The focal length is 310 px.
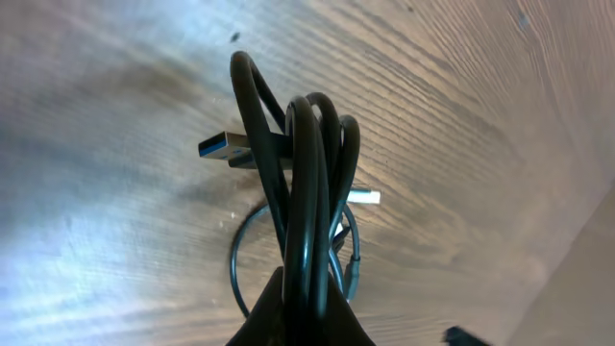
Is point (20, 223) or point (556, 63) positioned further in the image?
point (556, 63)

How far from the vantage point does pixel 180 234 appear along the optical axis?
0.717ft

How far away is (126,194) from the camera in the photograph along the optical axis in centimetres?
19.0

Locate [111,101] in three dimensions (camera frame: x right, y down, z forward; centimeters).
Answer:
(-10.7, -3.9, 16.8)

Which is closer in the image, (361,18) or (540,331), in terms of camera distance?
(361,18)

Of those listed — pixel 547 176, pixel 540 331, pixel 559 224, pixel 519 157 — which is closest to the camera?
pixel 519 157

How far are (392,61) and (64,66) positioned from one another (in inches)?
8.70

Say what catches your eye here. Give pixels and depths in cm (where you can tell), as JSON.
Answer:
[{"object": "USB plug", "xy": [220, 147]}, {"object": "small silver plug", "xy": [366, 198], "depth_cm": 30.7}, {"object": "cables", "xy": [309, 183]}]

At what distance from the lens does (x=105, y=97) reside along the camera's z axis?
0.166 meters

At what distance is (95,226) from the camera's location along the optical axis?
18.8 cm

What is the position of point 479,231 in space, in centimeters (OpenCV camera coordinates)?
(25.9, 8.7, 46.9)

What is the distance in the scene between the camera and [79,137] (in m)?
0.167

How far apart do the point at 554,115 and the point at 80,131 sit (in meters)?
0.567

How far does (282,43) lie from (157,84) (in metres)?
0.082

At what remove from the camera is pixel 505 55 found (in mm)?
337

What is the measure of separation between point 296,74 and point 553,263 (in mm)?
854

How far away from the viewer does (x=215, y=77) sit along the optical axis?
0.191m

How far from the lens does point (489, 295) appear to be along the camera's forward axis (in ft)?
1.961
